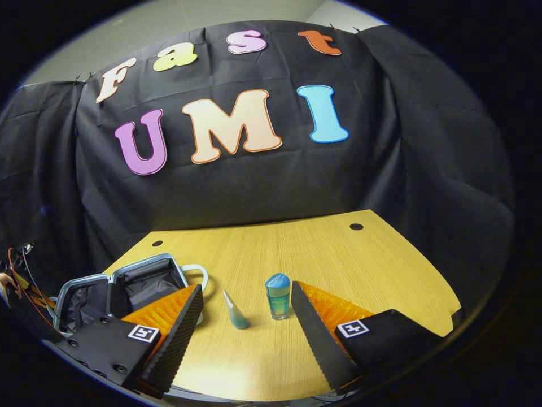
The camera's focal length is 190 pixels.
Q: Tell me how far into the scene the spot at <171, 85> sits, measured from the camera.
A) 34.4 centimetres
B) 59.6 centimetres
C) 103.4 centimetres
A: B) 59.6 centimetres
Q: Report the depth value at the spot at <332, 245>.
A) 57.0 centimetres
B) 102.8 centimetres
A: A) 57.0 centimetres
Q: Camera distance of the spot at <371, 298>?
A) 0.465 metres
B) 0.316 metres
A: B) 0.316 metres
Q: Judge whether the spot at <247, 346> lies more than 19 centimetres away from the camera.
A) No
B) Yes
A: B) Yes
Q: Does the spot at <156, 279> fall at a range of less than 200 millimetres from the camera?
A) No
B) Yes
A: A) No
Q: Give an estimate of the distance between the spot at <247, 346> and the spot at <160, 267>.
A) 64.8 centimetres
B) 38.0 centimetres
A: B) 38.0 centimetres
